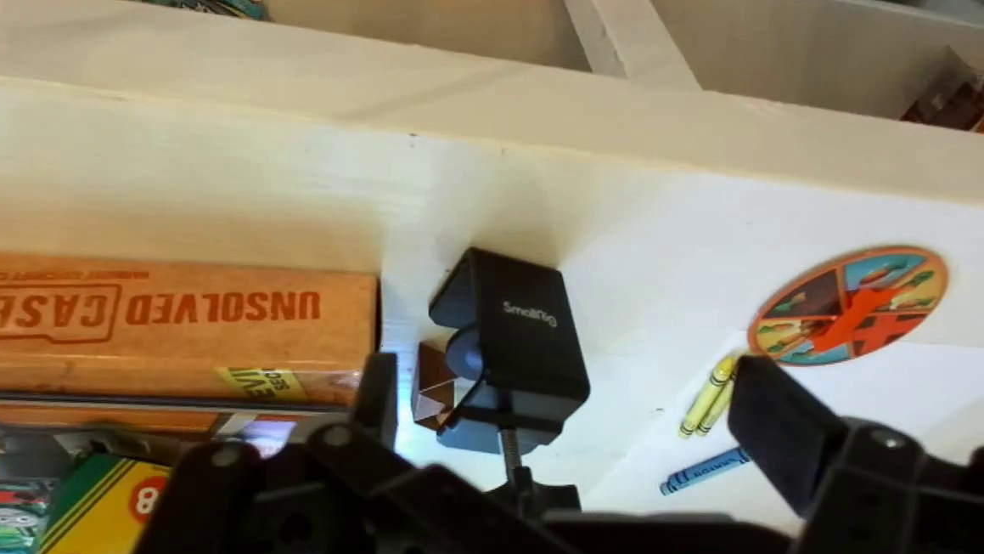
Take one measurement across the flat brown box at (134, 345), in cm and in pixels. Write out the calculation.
True size ≈ 5.6 cm
Edge pixels: (132, 395), (138, 261)
Size in the image = √((138 - 132)² + (395 - 261)²) = 134 px
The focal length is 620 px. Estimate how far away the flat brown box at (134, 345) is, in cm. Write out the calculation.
Depth = focal length · true size / size in the image = 620 · 5.6 / 134 = 25.9 cm
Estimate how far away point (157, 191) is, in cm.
23.8
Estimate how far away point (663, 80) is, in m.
0.34
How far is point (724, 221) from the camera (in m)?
0.27
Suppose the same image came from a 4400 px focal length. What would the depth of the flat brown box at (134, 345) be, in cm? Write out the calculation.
Depth = focal length · true size / size in the image = 4400 · 5.6 / 134 = 183.9 cm
